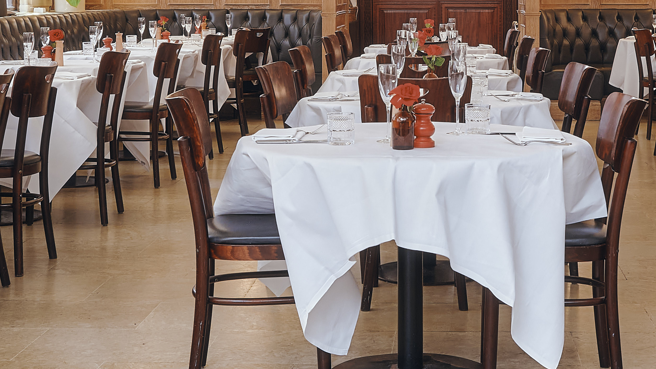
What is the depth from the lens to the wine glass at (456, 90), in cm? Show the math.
Edges: (458, 54), (458, 123)
Actual size across the view ≈ 22.9 cm
Size in the image = 123 - 54 = 69 px
Focal length ≈ 1230 px
Distance = focal length * actual size / size in the image = 1230 * 22.9 / 69 = 408.2 cm
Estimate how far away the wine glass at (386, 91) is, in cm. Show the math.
Edges: (387, 55), (387, 120)
Actual size across the view ≈ 19.8 cm
Size in the image = 120 - 55 = 65 px
Distance = focal length * actual size / size in the image = 1230 * 19.8 / 65 = 374.7 cm
